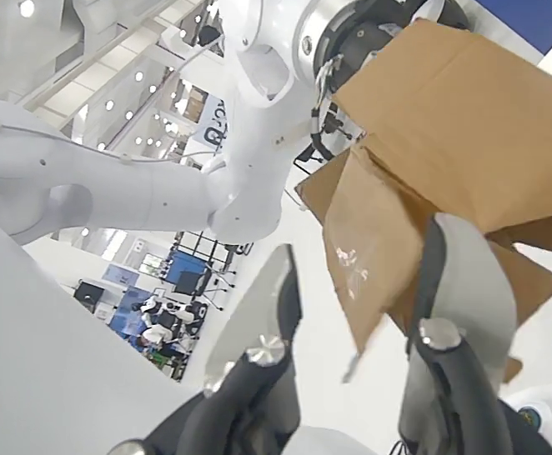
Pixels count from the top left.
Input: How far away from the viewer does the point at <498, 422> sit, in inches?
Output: Roughly 2.4 in.
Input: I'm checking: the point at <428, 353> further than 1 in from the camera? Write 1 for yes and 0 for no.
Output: 1
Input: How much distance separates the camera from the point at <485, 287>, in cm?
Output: Maybe 8.8 cm.
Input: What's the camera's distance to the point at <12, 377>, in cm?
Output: It's roughly 24.2 cm from the lens.
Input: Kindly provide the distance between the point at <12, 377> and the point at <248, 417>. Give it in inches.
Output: About 9.1 in apart.
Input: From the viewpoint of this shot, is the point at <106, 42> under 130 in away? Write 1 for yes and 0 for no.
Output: 0
